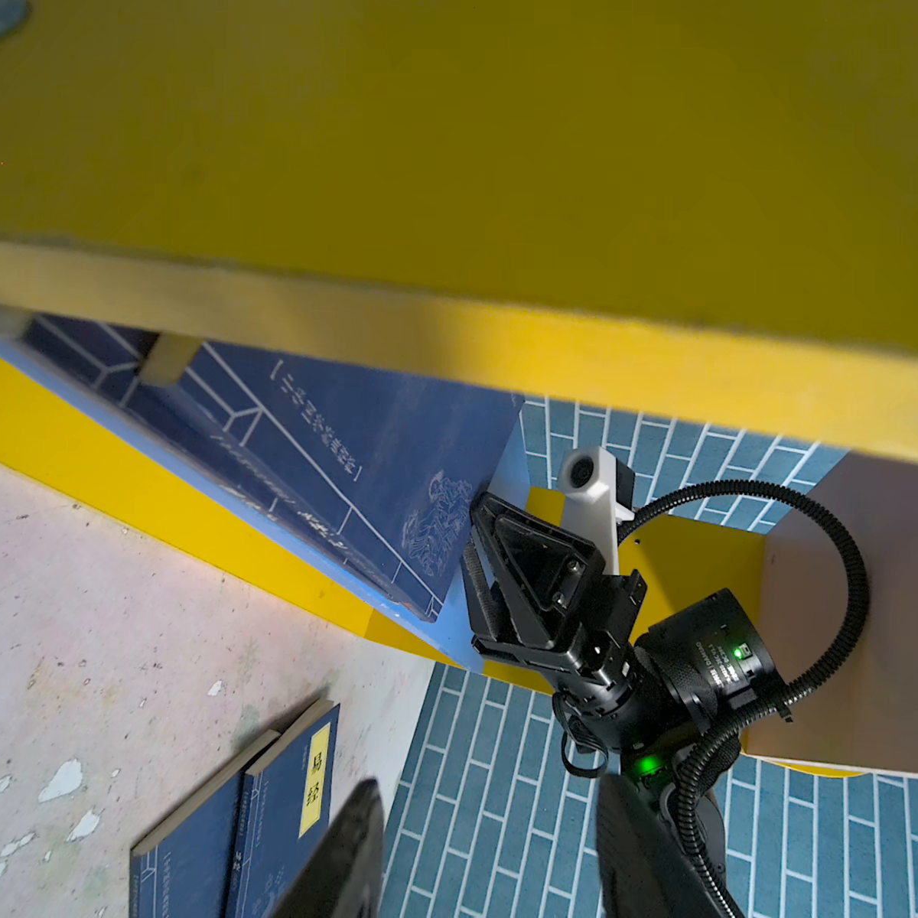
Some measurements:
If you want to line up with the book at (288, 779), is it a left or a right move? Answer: left
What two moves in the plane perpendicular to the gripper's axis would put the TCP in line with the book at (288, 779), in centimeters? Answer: 16.6 centimeters to the left / 30.1 centimeters down
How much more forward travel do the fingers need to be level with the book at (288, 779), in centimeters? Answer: 23.1 centimeters
